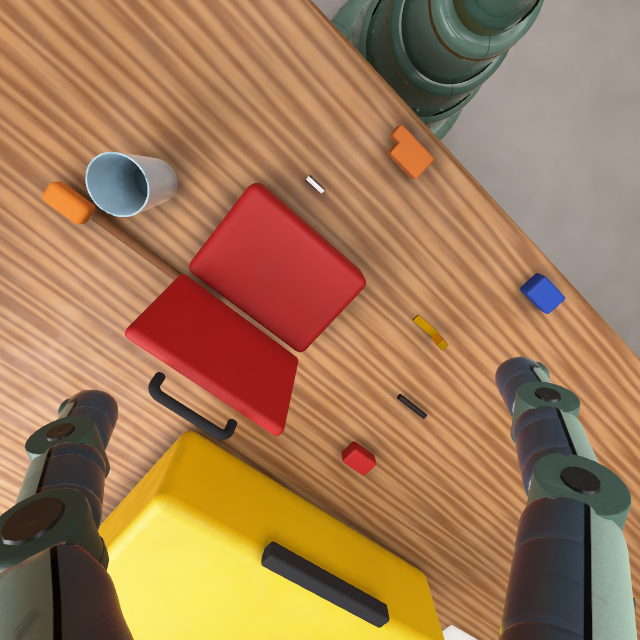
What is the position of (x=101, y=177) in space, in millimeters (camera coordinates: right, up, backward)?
(-269, 176, -476)

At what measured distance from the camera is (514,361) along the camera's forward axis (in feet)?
0.287

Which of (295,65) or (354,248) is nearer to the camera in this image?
(295,65)

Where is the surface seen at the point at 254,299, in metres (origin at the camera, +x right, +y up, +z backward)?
(-0.097, 0.030, -0.573)

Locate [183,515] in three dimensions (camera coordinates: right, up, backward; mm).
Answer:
(-208, -298, -588)

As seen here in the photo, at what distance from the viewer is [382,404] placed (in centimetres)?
73.7

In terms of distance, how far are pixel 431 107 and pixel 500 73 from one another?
0.701m

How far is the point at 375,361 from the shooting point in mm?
701

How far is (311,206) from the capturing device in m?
0.594

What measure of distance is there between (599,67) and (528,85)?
238mm

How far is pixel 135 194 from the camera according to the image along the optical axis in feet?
1.815

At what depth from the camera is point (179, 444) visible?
69.1 cm

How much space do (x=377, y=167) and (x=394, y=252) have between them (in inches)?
5.23

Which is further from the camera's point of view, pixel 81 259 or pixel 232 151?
pixel 81 259

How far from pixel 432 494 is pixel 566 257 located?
3.934ft

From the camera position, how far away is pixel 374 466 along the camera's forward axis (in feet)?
2.478

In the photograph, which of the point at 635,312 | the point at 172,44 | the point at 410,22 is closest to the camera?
the point at 172,44

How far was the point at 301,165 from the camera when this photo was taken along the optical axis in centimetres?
57.1

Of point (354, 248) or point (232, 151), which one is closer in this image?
point (232, 151)

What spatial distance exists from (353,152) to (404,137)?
75 mm

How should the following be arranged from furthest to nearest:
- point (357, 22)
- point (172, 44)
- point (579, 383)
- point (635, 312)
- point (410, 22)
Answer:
point (635, 312) > point (357, 22) > point (579, 383) > point (410, 22) > point (172, 44)

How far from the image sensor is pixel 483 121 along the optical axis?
134.0 centimetres

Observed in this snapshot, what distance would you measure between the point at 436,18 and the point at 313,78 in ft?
0.715
